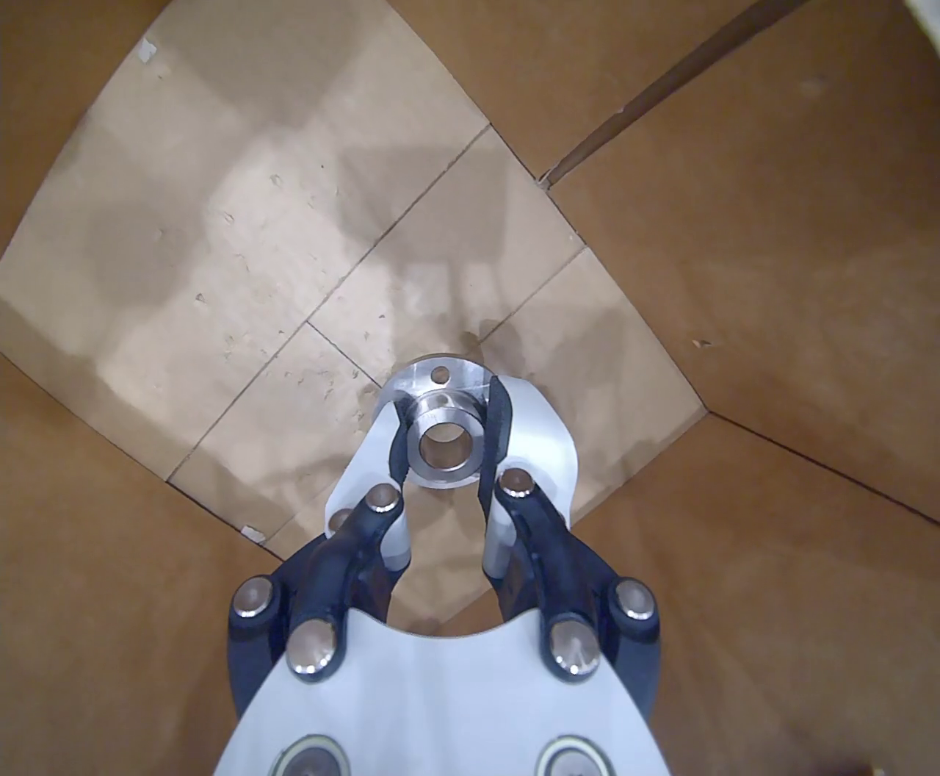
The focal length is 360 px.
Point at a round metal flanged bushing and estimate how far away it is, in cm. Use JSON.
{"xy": [442, 394], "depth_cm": 12.6}
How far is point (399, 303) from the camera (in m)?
0.161
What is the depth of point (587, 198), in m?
0.127
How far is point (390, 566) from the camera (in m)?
0.086
